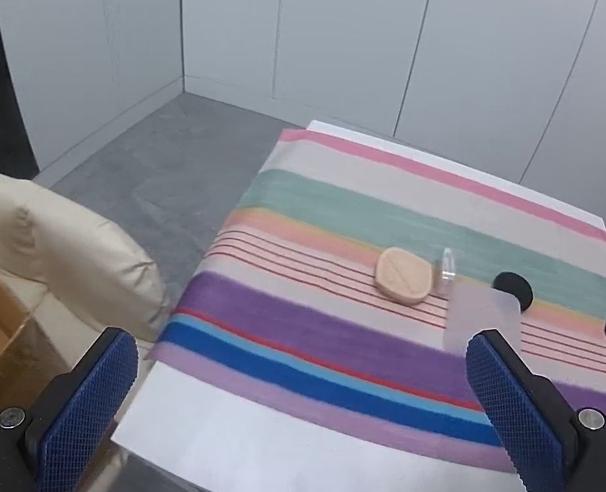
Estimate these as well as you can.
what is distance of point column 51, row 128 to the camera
roughly 39.6 inches

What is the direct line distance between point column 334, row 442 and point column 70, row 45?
roughly 47.4 inches

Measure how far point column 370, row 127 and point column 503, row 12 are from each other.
roughly 24.1 inches

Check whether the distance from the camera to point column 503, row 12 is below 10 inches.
nope

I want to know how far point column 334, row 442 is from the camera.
roughly 12.1 inches

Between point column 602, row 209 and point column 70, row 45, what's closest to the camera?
point column 70, row 45

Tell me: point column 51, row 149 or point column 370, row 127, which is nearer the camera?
point column 51, row 149

